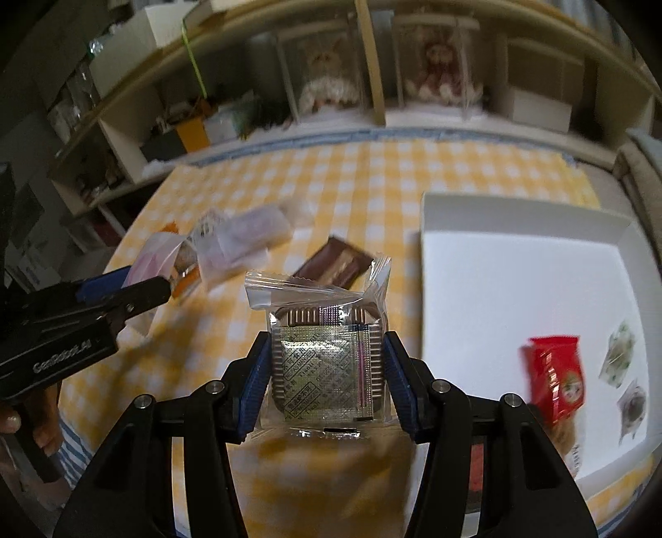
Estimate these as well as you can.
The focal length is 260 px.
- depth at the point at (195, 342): 8.7 inches
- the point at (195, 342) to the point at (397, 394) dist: 8.2 inches
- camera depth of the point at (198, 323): 9.1 inches
